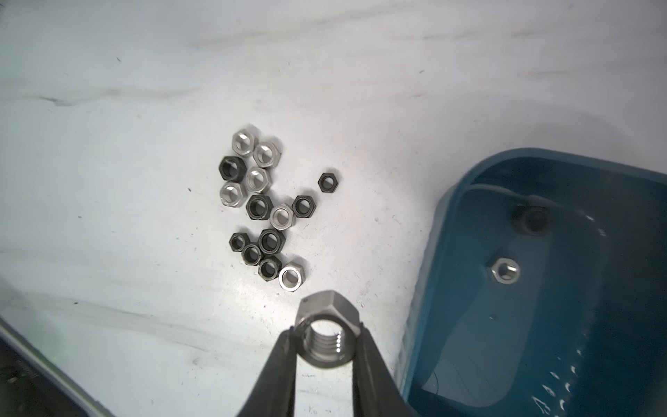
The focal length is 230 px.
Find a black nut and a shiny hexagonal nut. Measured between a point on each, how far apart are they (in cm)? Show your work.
Black nut: at (232, 168), depth: about 24.6 cm
Shiny hexagonal nut: at (258, 181), depth: about 24.3 cm
Offset in the image plane: about 3.0 cm
Depth offset = 24.6 - 24.3 = 0.3 cm
Total distance = sqrt(offset in the image plane^2 + depth offset^2) = sqrt(3.0^2 + 0.3^2) = 3.0 cm
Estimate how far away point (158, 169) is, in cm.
25.7
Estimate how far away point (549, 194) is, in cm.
19.5
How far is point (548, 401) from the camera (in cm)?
20.0
